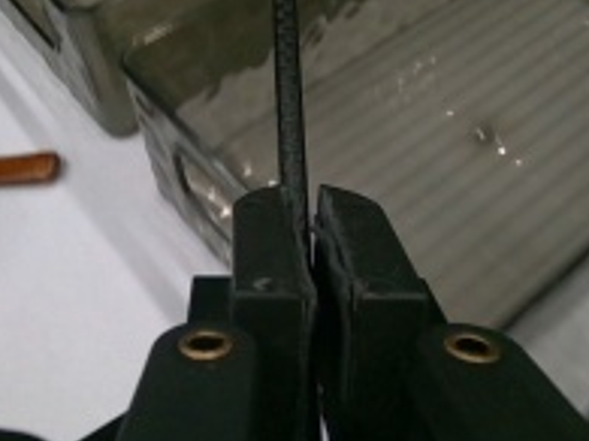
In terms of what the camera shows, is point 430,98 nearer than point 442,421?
No

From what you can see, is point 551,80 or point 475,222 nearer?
point 475,222

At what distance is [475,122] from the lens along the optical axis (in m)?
0.303

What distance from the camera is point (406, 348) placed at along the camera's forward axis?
2.95 inches

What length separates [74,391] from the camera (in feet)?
0.769

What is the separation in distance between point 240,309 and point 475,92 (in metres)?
0.265

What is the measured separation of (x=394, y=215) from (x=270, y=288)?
0.671 feet

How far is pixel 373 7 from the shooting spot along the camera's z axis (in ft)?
1.024

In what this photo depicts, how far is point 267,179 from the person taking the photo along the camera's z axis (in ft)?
0.935

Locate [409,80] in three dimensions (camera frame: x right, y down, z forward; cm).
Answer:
(5.4, -6.8, 31.9)

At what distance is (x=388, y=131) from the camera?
30.1 cm

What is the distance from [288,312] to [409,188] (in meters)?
0.215

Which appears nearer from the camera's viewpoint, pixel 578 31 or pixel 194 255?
pixel 194 255

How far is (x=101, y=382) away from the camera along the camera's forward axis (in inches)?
9.30

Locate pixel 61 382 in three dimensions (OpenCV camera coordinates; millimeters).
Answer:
(-85, 59, 236)

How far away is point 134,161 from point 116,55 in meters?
0.053

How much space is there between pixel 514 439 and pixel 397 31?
0.993 feet

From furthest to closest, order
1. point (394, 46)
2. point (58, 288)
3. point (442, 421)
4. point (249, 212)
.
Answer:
point (394, 46) → point (58, 288) → point (249, 212) → point (442, 421)

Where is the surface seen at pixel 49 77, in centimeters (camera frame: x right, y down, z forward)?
(-12.6, -7.4, 32.6)

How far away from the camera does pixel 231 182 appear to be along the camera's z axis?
0.195 m

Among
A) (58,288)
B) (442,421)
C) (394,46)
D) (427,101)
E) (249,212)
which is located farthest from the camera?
(394,46)

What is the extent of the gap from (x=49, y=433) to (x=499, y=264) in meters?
0.178

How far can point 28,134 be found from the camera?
304 millimetres
